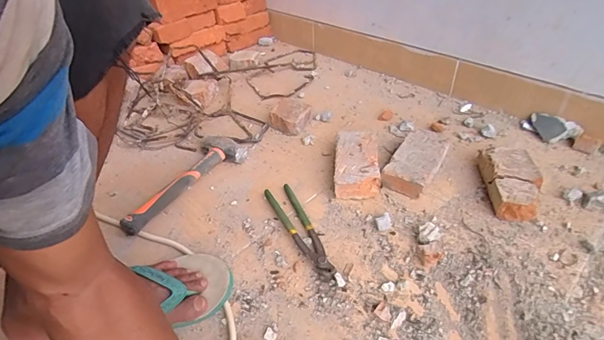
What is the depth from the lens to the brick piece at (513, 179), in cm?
66.8
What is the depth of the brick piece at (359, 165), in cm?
73.3
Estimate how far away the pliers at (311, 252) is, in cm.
62.6
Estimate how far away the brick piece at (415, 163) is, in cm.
72.7
